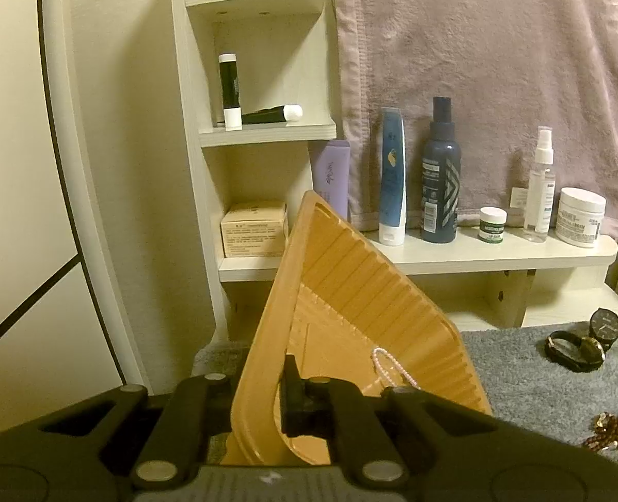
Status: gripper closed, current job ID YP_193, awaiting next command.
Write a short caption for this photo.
Gripper holding an orange basket near toiletries
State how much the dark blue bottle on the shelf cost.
I can't tell the bottle's price from the photo.
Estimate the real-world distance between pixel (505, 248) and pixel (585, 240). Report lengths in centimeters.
11.5 centimetres.
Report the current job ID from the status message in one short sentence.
The current job ID is YP_193.
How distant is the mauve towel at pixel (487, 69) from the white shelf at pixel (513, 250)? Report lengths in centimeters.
20.0 centimetres.
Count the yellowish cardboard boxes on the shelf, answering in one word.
One
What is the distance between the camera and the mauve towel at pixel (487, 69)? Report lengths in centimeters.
35.5 centimetres.
